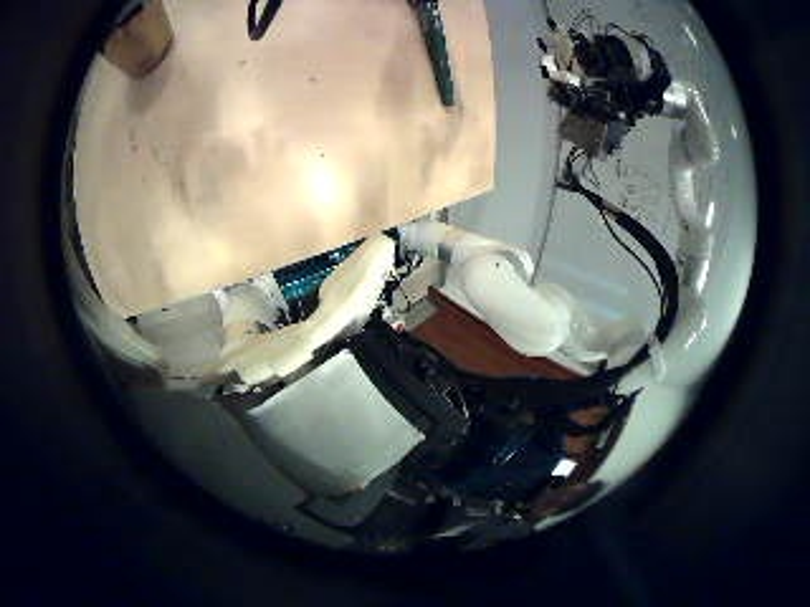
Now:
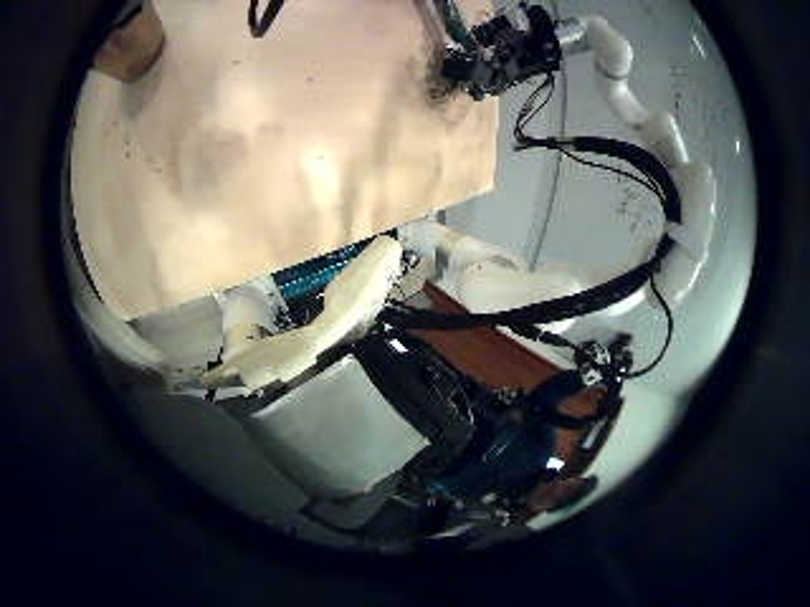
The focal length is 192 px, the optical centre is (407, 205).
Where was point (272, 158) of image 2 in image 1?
[274, 156]
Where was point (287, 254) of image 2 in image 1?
[287, 253]
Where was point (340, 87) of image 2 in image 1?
[340, 87]
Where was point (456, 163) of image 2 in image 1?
[455, 162]
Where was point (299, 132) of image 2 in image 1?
[301, 131]
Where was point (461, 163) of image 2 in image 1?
[461, 162]
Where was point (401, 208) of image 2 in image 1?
[400, 208]
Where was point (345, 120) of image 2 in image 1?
[345, 119]
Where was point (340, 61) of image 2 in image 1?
[340, 63]
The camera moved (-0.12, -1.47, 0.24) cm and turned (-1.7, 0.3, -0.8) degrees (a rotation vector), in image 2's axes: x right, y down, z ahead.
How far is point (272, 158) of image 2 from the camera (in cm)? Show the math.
Same point in image 1: (274, 156)
Lens distortion: too large to triangulate
Depth by eye ≈ 24.7 cm
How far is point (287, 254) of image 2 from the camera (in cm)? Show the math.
Same point in image 1: (287, 253)
Lens distortion: too large to triangulate
Depth by eye ≈ 30.0 cm
